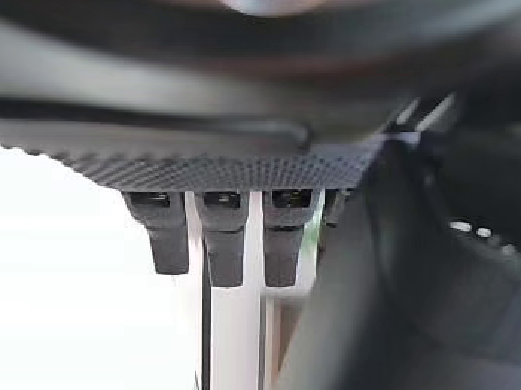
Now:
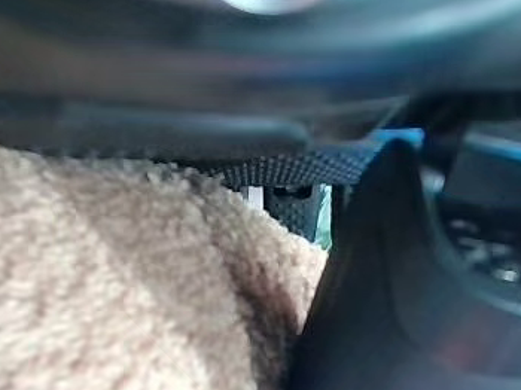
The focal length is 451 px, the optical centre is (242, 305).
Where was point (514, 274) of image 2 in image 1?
on the gripper
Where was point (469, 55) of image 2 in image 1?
on the gripper
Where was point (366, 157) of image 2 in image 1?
on the gripper
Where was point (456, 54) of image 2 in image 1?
on the gripper
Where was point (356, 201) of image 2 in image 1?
on the gripper
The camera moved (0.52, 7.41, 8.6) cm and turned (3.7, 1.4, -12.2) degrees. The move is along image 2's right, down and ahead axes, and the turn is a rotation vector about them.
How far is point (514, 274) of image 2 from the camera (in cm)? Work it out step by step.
Same point in image 1: it moves with the camera, so can't triangulate
Depth by eye ≈ 5.2 cm
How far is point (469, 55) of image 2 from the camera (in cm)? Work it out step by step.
Same point in image 1: it moves with the camera, so can't triangulate
Depth by eye ≈ 4.6 cm
